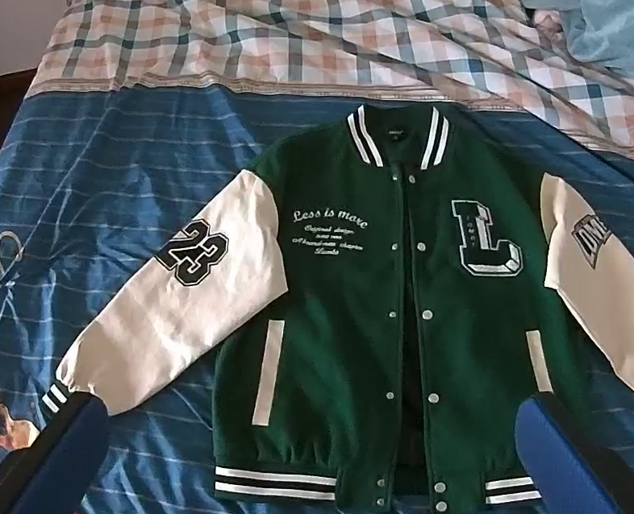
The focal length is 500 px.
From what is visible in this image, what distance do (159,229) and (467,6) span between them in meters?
0.78

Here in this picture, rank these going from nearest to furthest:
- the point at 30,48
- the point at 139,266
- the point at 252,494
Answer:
the point at 252,494 → the point at 139,266 → the point at 30,48

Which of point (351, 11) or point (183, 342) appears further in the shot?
point (351, 11)

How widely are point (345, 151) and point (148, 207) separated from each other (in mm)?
353

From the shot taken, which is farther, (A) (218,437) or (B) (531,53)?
(B) (531,53)

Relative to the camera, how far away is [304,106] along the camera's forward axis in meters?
0.90

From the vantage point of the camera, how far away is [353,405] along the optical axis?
63.8 cm

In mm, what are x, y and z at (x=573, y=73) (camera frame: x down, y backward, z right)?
(-368, -851, 522)

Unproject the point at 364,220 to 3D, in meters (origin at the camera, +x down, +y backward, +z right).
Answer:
(-0.058, -0.782, 0.075)

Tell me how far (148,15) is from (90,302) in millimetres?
713

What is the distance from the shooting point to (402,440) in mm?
625

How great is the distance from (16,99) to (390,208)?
1.52 metres

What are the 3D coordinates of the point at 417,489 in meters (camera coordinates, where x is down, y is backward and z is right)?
(0.308, -0.592, 0.133)

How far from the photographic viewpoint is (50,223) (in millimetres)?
792

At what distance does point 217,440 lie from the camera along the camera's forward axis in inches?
24.22

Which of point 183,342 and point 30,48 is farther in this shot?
point 30,48

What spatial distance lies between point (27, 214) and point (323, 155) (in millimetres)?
560

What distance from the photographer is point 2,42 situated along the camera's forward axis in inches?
53.74

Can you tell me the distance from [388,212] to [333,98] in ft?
0.88

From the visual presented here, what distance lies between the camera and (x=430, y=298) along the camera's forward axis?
713mm

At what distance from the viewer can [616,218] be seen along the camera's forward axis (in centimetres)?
77.1

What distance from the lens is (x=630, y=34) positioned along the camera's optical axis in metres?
0.71

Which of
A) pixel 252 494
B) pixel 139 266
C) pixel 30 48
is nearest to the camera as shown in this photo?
pixel 252 494
